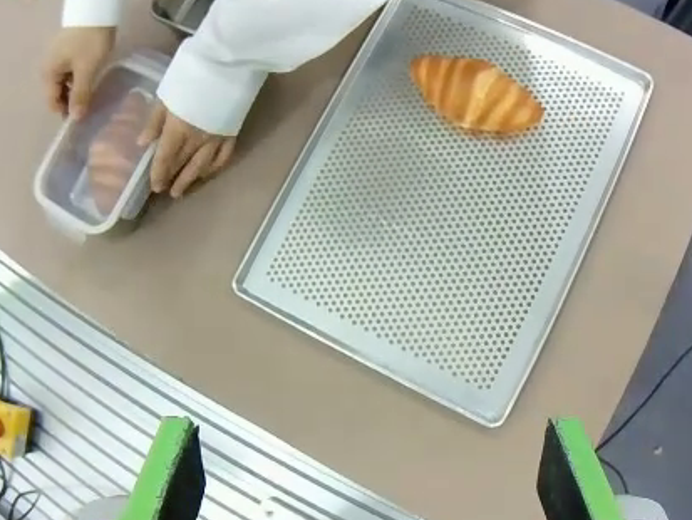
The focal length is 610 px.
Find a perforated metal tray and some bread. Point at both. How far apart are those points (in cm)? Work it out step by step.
Perforated metal tray: at (421, 245), depth ≈ 60.8 cm
Bread: at (473, 94), depth ≈ 58.1 cm
Offset in the image plane ≈ 15.7 cm
Depth offset = 60.8 - 58.1 = 2.7 cm
Distance = sqrt(offset in the image plane^2 + depth offset^2) = sqrt(15.7^2 + 2.7^2) = 15.9 cm
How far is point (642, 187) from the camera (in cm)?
58.8
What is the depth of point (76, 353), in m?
0.793
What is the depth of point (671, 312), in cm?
141.6
